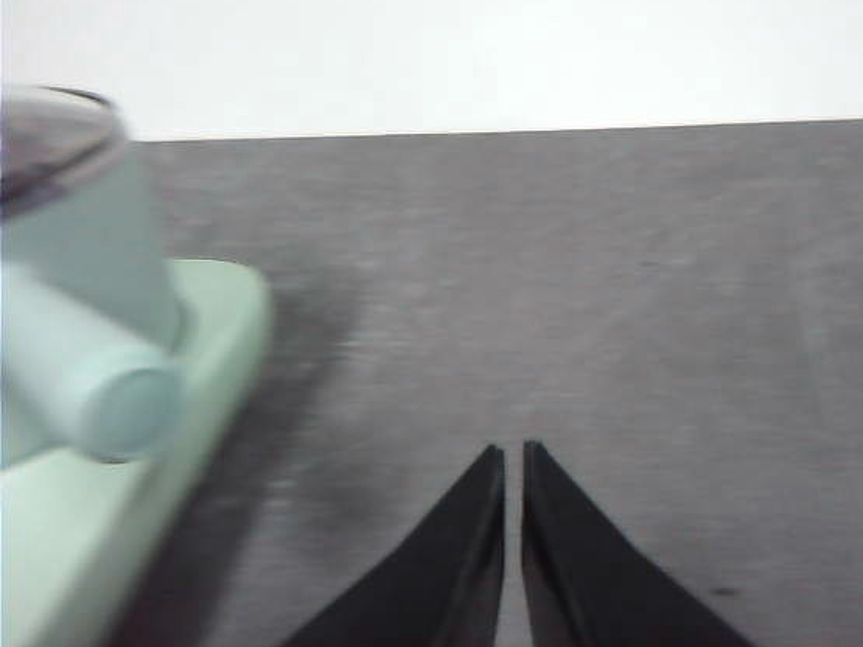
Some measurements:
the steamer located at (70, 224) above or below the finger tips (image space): above
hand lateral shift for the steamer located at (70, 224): 14.4 cm to the left
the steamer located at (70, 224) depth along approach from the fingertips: 12.0 cm
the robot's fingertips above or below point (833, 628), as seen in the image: above
